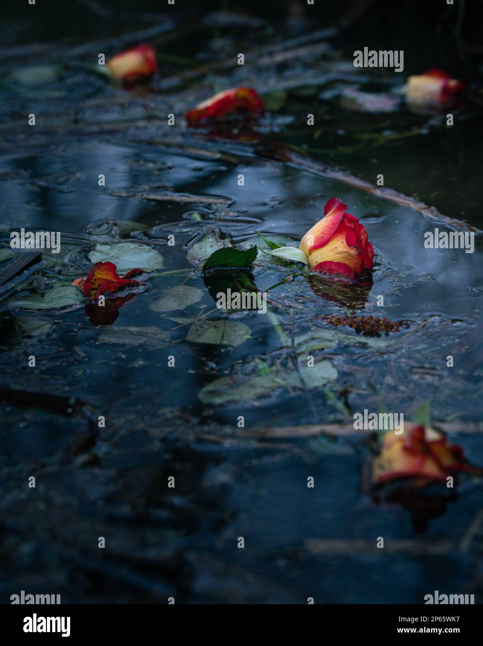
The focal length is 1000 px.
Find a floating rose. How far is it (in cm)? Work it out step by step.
Pixel: (338, 243)
Edges: (324, 207), (355, 278)
Apparent size = sqrt((355 - 324)^2 + (278 - 207)^2) = 77 px
Real size: about 5.8 cm
Depth = focal length * real size / apparent size = 1000 * 5.8 / 77 = 75.3 cm
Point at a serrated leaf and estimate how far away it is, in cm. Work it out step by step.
Pixel: (231, 258)
Edges: (203, 265), (257, 253)
Apparent size = sqrt((257 - 203)^2 + (265 - 253)^2) = 55 px
Real size: about 4.3 cm
Depth = focal length * real size / apparent size = 1000 * 4.3 / 55 = 78.2 cm
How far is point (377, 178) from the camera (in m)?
0.941
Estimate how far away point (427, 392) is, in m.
0.649
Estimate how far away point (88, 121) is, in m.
1.106
